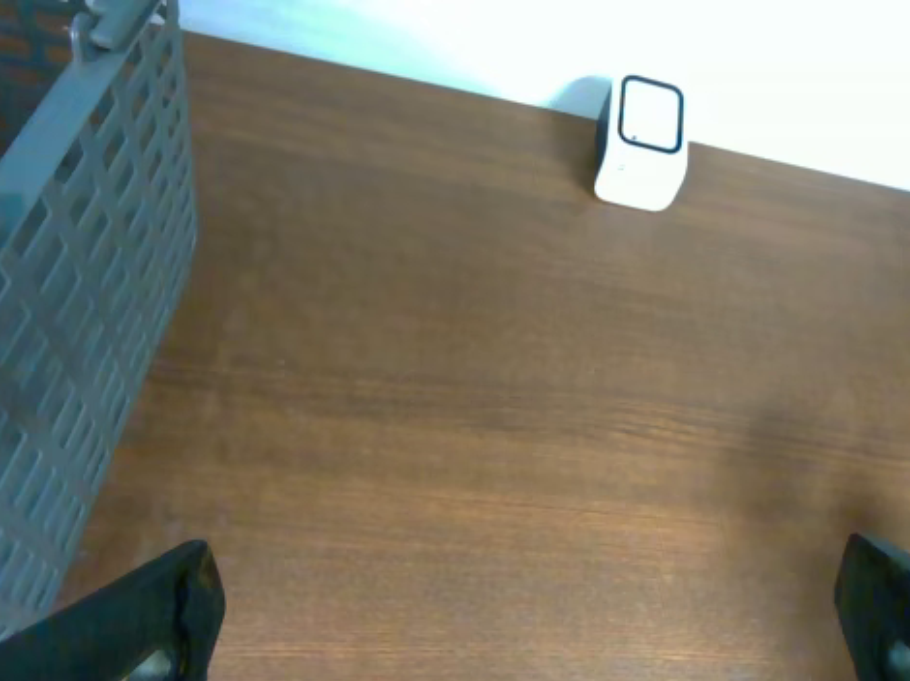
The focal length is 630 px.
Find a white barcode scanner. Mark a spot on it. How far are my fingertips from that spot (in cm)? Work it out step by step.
Where the fingertips would meet: pixel (528, 571), depth ≈ 9.5 cm
White barcode scanner: pixel (641, 138), depth ≈ 65.5 cm
Forward = object depth - fingertip depth = 65.5 - 9.5 = 56.0 cm
Right of the fingertips ≈ 11.2 cm
Down from the fingertips ≈ -25.4 cm
Straight-line distance = √(forward² + right² + down²) = √(56.0² + 11.2² + (-25.4)²) = 62.5 cm
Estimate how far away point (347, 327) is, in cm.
53.0
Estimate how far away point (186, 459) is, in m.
0.444
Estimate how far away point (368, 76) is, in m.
0.694
